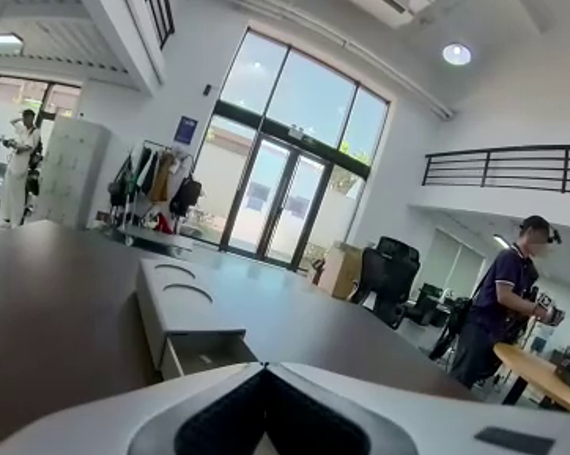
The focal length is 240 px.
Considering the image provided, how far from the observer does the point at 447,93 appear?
5.144 m

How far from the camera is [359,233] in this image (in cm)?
522.1

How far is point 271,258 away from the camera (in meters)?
4.974

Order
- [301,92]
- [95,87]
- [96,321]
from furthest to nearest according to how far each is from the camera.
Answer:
[301,92] → [95,87] → [96,321]

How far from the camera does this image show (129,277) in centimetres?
46.9

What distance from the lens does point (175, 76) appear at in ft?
11.936

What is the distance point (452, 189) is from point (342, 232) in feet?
8.405

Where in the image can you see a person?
(503, 312)

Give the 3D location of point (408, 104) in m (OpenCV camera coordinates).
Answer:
(3.006, -3.001, 5.210)

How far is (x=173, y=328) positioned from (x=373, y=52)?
6027mm

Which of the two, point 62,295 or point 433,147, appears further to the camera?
point 433,147

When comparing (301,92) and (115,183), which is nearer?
(115,183)

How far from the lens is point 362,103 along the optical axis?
5133mm

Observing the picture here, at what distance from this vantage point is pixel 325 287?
4502 mm

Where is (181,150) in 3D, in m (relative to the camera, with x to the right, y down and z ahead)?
(-1.752, -1.361, 3.805)

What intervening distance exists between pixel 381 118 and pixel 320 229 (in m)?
3.054

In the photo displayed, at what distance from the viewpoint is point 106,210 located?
3560 mm

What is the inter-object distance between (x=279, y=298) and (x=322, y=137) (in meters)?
4.826

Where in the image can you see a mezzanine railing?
(567, 169)
